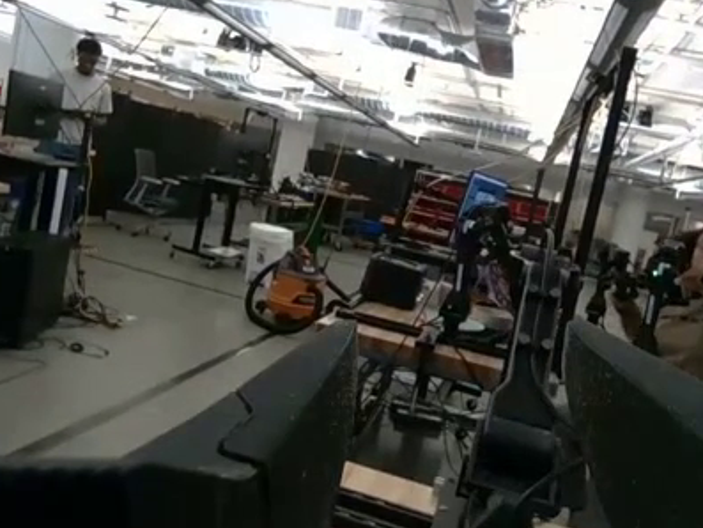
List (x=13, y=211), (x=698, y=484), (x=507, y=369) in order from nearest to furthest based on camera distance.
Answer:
1. (x=698, y=484)
2. (x=507, y=369)
3. (x=13, y=211)

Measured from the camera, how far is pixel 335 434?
0.085 meters

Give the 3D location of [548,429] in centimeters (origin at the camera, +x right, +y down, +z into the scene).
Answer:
(17.9, 15.1, 50.7)

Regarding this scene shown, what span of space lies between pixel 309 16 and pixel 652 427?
20.512 feet

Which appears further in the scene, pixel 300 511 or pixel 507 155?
pixel 507 155

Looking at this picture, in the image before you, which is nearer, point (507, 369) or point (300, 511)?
point (300, 511)

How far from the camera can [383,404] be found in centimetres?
303.6

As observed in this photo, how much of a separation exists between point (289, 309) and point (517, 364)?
4.402 metres

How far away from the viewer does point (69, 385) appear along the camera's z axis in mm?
3132

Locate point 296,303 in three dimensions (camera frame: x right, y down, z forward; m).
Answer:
(-0.443, 0.331, 4.906)

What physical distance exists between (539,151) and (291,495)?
582.5 centimetres

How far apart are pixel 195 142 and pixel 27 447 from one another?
410.0 cm

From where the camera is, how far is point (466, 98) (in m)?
5.585

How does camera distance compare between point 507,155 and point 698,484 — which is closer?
point 698,484

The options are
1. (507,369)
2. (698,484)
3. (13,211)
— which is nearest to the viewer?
(698,484)

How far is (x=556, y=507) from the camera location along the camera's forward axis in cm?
46.9

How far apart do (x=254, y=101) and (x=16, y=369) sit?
12.033ft

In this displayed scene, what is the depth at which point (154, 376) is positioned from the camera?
343.9 centimetres

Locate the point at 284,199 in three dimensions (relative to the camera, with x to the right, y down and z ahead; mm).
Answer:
(-667, -663, 5961)

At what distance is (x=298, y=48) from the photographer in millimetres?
5874

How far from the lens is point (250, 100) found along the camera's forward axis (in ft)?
19.749

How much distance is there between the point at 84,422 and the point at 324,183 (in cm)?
358.9

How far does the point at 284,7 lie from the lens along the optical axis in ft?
18.978
